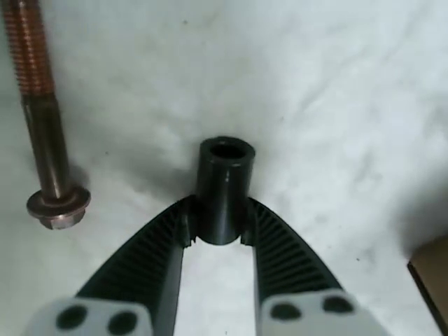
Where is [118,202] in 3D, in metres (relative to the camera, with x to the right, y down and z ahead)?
(-0.043, 0.017, 0.134)

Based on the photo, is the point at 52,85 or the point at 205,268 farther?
the point at 205,268

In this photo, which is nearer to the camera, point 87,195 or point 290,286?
point 290,286

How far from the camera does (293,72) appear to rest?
10.4cm

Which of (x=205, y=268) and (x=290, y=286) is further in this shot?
(x=205, y=268)

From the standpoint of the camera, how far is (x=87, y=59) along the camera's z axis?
104mm

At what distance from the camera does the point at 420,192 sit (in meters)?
0.125

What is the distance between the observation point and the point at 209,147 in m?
0.112

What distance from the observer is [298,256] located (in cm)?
9.8

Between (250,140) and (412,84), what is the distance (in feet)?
0.184

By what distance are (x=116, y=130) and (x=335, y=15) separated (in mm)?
82

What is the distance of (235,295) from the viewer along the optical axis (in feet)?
0.544

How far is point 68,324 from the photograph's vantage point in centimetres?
7.1

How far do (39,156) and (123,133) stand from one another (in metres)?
0.029

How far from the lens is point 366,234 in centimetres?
13.9

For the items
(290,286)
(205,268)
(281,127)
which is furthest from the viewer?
(205,268)

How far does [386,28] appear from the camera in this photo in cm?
9.6

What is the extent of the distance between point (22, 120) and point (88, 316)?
0.080 metres

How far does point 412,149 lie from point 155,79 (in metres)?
0.094

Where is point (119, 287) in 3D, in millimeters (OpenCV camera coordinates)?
(-28, 34, 86)

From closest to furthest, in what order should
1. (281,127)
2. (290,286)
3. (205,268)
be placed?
1. (290,286)
2. (281,127)
3. (205,268)

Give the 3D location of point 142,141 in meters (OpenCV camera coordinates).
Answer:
(-0.029, -0.008, 0.118)

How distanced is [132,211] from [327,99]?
0.089 metres
